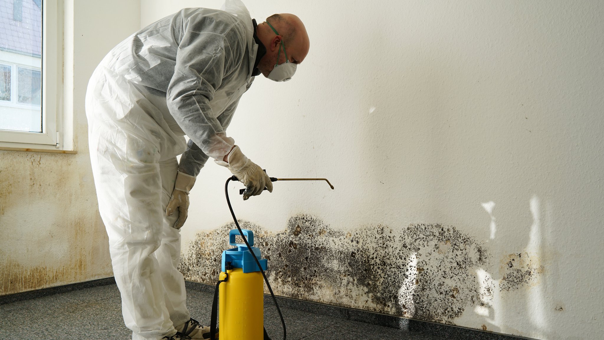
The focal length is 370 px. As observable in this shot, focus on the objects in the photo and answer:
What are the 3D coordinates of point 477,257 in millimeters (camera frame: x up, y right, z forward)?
(-360, 723, 1523)

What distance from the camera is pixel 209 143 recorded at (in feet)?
3.80

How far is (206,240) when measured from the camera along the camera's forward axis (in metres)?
2.34

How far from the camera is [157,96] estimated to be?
1.30 meters

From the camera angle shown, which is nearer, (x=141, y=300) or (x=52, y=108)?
(x=141, y=300)

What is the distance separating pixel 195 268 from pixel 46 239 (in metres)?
0.88

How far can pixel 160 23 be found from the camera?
4.35ft

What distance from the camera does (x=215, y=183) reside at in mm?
2365

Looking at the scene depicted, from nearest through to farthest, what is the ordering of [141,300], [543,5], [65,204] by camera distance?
[141,300] < [543,5] < [65,204]

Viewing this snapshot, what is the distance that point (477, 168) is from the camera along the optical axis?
5.05 ft

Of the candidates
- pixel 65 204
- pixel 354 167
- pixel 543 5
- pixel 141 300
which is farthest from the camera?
pixel 65 204

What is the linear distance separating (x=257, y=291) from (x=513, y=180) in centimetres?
108

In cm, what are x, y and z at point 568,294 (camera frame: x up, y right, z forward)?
(-46, 97, 136)

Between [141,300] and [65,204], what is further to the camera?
[65,204]

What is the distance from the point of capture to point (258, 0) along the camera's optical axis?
2.18 metres

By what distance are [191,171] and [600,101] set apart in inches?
62.0

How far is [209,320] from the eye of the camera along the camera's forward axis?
177 cm

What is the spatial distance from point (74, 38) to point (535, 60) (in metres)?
2.55

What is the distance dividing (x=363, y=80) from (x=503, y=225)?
0.89m

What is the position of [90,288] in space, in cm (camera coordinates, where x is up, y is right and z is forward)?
(-76, -135, 237)

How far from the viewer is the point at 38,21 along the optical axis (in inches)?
90.7

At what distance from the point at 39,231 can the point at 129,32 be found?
146 centimetres

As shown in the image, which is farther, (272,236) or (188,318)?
(272,236)
